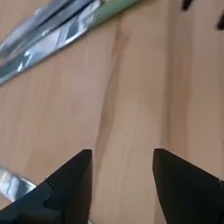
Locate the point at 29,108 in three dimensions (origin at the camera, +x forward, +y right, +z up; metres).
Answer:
(0.195, -0.067, 0.003)

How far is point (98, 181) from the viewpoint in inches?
6.77

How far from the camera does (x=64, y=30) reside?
0.231 metres

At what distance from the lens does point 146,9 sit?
251mm

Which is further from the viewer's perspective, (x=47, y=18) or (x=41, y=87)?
(x=47, y=18)

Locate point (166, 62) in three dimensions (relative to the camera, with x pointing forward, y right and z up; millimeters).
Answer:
(222, 48, 43)

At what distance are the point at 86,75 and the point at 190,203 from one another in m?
0.159

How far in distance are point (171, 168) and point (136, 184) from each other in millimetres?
94

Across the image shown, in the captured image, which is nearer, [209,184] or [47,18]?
[209,184]

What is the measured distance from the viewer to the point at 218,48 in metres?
0.232

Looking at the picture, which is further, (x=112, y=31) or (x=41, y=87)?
(x=112, y=31)

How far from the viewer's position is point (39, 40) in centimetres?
22.5

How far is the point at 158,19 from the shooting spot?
0.246 metres

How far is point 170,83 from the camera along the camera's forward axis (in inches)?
8.36

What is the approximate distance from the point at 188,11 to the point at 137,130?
0.143 meters

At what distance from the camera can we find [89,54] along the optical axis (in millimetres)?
223

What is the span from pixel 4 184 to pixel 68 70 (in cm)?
10.5
